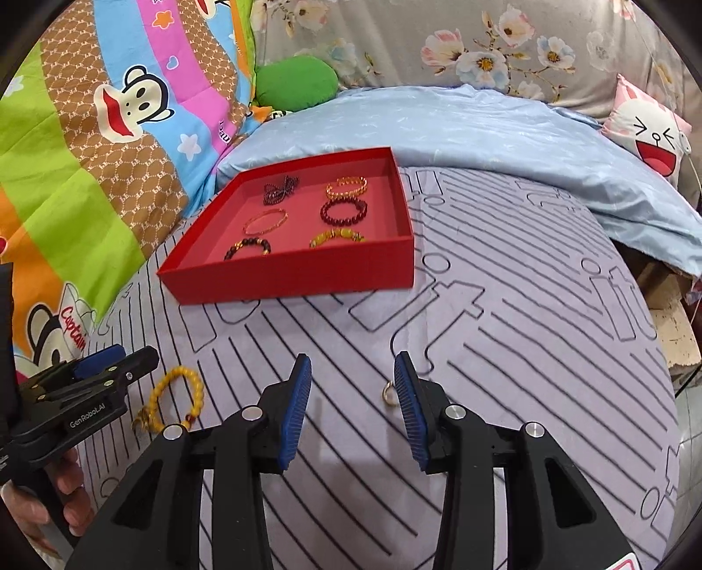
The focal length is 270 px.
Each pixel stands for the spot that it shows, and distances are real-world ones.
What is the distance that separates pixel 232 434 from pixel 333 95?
1174 millimetres

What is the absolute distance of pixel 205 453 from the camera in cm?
6.2

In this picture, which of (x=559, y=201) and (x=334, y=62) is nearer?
(x=559, y=201)

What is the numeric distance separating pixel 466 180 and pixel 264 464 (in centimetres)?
39.7

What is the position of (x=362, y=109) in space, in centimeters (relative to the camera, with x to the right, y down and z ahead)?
(2.8, -53.0, 64.7)

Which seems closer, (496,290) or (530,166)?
(496,290)

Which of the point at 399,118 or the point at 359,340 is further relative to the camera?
the point at 399,118

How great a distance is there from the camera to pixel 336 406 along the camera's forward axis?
0.165 meters

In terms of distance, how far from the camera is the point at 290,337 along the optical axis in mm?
206

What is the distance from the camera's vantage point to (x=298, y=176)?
1.246 feet

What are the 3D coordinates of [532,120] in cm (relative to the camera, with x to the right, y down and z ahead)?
(51.8, -50.3, 53.0)

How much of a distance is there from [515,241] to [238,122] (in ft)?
2.280

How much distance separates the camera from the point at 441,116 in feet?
1.703

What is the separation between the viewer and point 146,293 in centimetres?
28.1

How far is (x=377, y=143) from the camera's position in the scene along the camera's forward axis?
40.9cm

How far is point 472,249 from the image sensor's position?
0.241 meters

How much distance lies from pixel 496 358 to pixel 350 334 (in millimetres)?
107
